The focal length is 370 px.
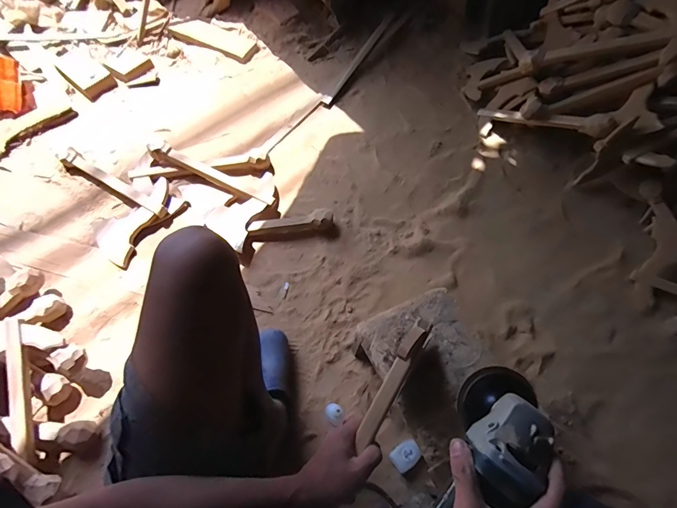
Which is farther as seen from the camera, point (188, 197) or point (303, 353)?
point (188, 197)

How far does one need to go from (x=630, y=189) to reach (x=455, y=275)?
0.584 m

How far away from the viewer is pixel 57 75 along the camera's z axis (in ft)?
3.775

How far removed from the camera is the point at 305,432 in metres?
0.753

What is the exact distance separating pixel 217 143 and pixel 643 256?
120.2cm

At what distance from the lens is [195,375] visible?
1.358 feet

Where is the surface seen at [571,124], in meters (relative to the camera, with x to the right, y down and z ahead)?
(0.636, -0.352, 0.997)

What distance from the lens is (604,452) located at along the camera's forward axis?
0.758 metres

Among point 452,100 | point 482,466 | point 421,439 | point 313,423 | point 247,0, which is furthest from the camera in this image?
point 247,0

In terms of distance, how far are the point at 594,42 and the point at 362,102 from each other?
632mm

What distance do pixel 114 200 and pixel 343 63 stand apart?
84.8 cm

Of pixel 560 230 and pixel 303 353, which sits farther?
pixel 560 230

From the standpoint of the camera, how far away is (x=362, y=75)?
1.225 metres

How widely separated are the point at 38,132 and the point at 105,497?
1113mm

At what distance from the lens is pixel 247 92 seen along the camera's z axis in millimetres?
1173

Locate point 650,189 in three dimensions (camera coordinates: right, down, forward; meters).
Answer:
(0.815, -0.168, 0.957)

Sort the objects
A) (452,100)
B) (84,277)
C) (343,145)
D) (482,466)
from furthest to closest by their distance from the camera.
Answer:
(452,100)
(343,145)
(84,277)
(482,466)

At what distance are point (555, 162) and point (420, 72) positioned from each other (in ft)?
1.779

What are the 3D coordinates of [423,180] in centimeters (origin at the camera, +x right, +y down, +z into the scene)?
(24.9, -21.3, 106.6)

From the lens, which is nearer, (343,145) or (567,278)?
(567,278)

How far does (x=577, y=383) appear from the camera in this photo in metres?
0.829

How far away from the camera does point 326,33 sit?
50.77 inches

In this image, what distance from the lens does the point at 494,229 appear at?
0.997 m
